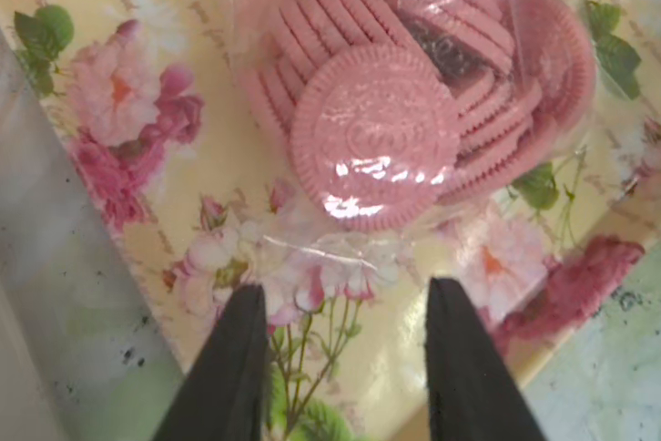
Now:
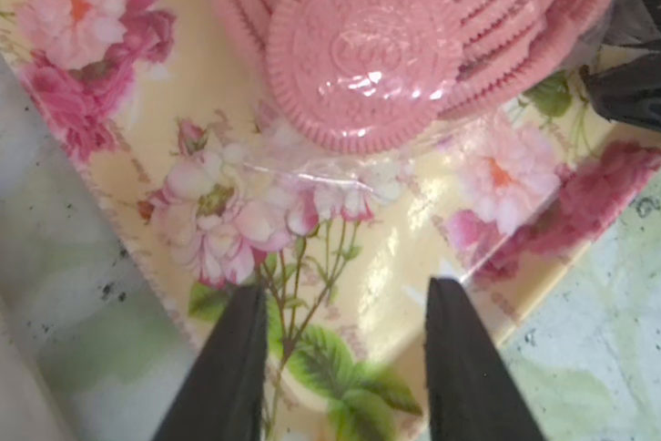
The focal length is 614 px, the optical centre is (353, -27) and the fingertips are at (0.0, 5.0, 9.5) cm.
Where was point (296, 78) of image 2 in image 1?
[316, 159]
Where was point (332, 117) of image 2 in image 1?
[346, 195]
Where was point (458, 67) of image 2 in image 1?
[456, 156]
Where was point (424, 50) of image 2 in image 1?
[427, 139]
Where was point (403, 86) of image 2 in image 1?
[408, 170]
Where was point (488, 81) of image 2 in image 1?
[481, 170]
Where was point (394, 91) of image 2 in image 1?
[400, 175]
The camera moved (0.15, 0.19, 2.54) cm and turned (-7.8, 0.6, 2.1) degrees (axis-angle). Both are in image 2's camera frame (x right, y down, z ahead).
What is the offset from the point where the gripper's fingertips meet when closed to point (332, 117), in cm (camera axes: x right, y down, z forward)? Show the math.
Match in image 1: (346, 195)
Lens distortion: small, but non-square pixels can throw off triangulation
Estimated depth ~ 13.2 cm
Right of the camera ~ -0.5 cm
Down from the camera ~ 2.9 cm
Offset = (right, down, depth) - fingertips = (-0.5, 2.9, 13.2) - (0.0, 5.0, 9.5) = (-0.5, -2.1, 3.7) cm
Would closing now pinch that exact spot? no
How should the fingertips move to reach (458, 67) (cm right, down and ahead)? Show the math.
Match in image 1: (456, 156)
Lens distortion: small
With the camera's turn undone = (456, 156) rotated by (7.8, -0.6, -2.1) degrees = (451, 64)
Parallax in x = 451 - 458 = -7 px, too small to triangulate
Estimated depth ~ 14.1 cm
Right of the camera ~ 2.4 cm
Down from the camera ~ 2.0 cm
Offset = (right, down, depth) - fingertips = (2.4, 2.0, 14.1) - (0.0, 5.0, 9.5) = (2.4, -3.0, 4.6) cm
Would closing now pinch that exact spot? no
